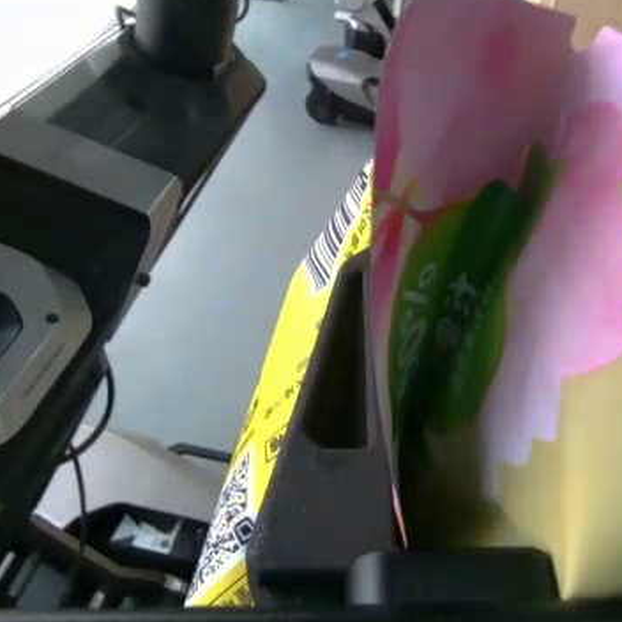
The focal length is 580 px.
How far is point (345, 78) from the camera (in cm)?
194.2
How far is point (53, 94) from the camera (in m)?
0.437
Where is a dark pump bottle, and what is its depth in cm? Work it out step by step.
Location: (182, 16)
Edge pixels: (135, 34), (232, 34)
Apparent size = 232 − 135 = 97 px
True size ≈ 8.0 cm
Distance from the camera = focal length × true size / apparent size = 580 × 8.0 / 97 = 47.8 cm
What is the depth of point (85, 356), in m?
0.366
